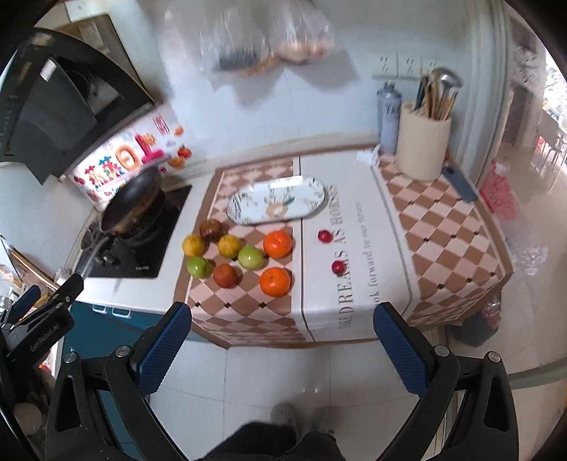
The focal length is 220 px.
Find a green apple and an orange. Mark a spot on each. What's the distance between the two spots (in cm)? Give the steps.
Green apple: at (251, 258), depth ≈ 49.6 cm
Orange: at (274, 279), depth ≈ 45.2 cm
Difference across the image ≈ 6.8 cm
Depth difference = 49.6 - 45.2 = 4.4 cm
Straight-line distance = √(difference across the image² + depth difference²) = √(6.8² + 4.4²) = 8.1 cm
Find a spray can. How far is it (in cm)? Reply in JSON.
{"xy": [388, 98], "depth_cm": 49.6}
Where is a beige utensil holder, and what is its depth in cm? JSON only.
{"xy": [424, 138], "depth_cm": 44.4}
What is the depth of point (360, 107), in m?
0.610
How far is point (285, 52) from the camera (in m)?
0.415
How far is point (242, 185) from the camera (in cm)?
71.9
